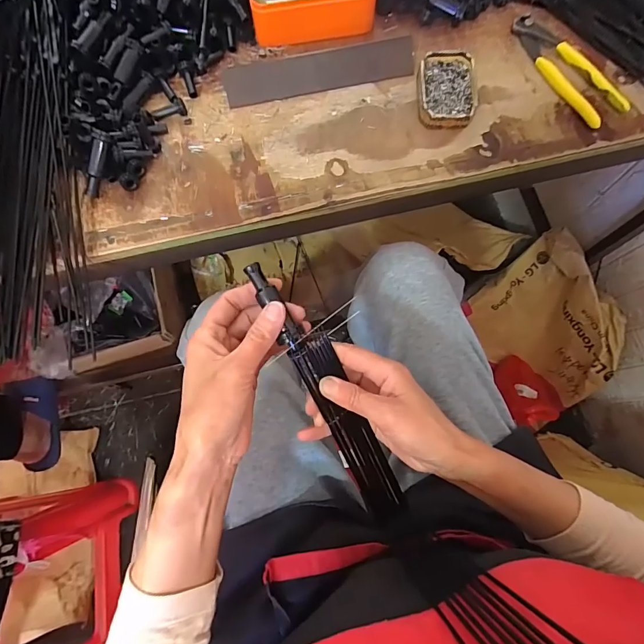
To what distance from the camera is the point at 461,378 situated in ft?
1.43

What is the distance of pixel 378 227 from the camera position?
857mm

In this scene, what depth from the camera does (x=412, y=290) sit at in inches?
17.44

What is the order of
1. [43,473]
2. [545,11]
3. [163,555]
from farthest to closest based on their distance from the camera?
[43,473] → [545,11] → [163,555]

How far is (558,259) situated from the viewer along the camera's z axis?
849 mm

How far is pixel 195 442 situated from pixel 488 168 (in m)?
0.40

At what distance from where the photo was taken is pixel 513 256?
930mm

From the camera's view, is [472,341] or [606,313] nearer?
[472,341]

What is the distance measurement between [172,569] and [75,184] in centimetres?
38.5

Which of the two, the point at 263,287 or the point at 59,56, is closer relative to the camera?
the point at 263,287

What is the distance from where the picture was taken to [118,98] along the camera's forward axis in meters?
0.43

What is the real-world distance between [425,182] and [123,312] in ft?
2.62

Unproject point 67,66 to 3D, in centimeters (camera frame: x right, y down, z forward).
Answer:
(-27.2, -27.4, 42.4)

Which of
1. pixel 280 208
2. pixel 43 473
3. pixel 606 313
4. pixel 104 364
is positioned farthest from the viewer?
pixel 43 473

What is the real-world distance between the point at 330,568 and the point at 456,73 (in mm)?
556

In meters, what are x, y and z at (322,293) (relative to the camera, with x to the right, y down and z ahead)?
(0.003, -0.082, 1.135)

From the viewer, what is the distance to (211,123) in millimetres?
447

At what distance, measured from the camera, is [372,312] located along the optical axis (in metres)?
0.48

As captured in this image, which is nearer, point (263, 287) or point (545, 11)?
point (263, 287)

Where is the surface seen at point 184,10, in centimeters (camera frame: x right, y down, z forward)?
(-15.6, -35.4, 44.9)

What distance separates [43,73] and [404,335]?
0.48 metres

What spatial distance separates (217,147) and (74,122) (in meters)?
0.14

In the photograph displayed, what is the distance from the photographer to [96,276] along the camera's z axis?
0.43 metres
